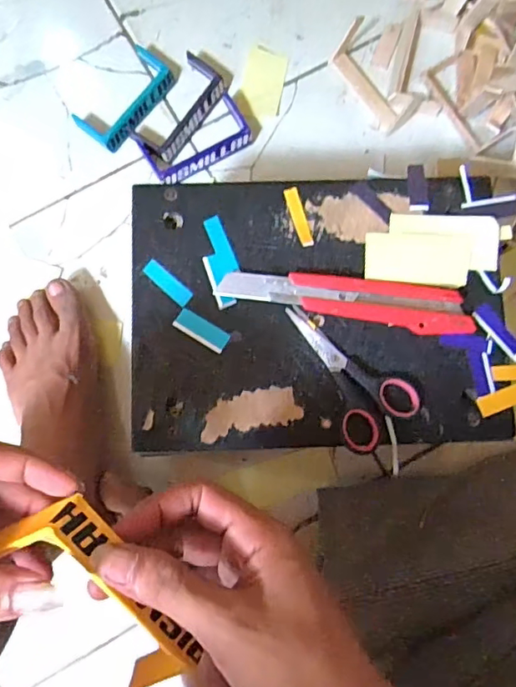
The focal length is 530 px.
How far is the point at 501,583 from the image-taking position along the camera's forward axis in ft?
1.41

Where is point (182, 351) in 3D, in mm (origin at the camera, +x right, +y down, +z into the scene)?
(-55, 6, 391)

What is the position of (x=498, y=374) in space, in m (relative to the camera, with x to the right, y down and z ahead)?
(0.176, 0.023, 0.389)

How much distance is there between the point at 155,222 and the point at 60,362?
0.513ft

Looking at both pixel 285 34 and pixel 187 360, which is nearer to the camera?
pixel 187 360

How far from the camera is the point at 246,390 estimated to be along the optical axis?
1.269ft

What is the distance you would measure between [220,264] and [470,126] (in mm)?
331

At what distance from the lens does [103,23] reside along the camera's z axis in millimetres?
567

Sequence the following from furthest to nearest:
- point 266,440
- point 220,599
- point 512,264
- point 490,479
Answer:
1. point 512,264
2. point 490,479
3. point 266,440
4. point 220,599

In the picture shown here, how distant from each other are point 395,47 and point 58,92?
356 millimetres

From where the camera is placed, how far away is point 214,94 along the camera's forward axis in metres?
0.55

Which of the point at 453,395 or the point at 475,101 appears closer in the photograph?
the point at 453,395

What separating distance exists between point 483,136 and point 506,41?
0.09 metres

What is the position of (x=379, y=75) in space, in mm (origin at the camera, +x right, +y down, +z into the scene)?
(127, -280, 556)

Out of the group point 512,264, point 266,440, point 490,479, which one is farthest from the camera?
point 512,264

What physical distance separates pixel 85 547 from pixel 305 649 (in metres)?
0.10

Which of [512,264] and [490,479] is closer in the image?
[490,479]

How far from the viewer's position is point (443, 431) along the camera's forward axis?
385mm

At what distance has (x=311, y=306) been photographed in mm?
388

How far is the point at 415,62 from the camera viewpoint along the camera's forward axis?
1.818 ft

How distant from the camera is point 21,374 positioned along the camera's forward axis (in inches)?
19.40

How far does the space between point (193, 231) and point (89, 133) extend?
23.1cm

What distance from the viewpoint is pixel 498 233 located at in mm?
395
